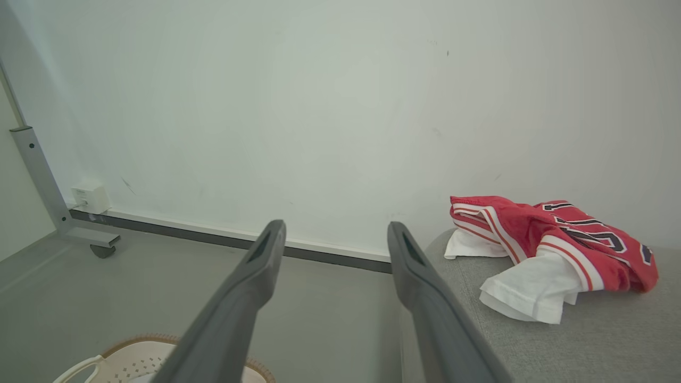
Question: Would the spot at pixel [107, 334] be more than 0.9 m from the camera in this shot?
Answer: No

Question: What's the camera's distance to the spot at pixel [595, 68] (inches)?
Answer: 18.8 in

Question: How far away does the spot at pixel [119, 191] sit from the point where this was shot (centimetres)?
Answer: 83.1 cm

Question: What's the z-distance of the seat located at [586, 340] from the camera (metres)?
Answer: 0.232 m

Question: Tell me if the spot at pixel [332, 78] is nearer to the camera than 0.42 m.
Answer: No

